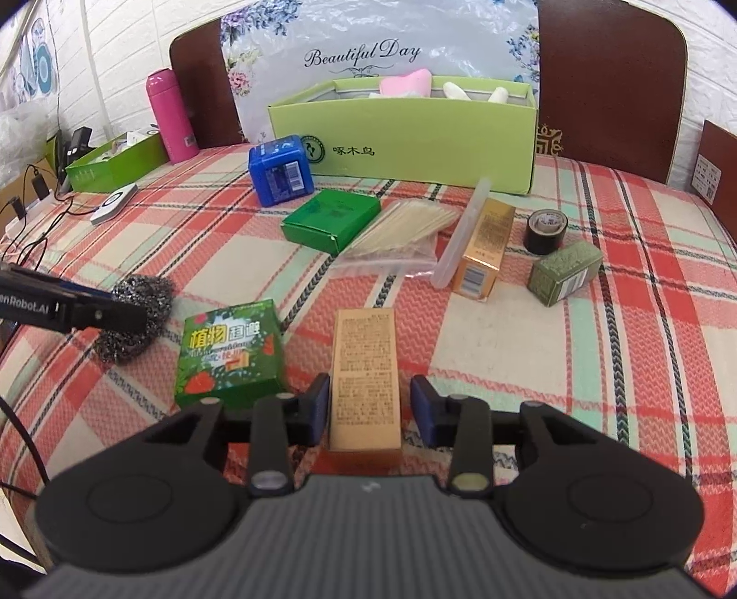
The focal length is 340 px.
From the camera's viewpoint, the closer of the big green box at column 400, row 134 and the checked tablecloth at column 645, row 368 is the checked tablecloth.
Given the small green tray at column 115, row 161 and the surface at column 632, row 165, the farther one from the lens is the small green tray at column 115, row 161.
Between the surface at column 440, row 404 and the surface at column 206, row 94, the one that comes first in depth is the surface at column 440, row 404.
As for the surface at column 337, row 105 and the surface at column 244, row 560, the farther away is the surface at column 337, row 105.
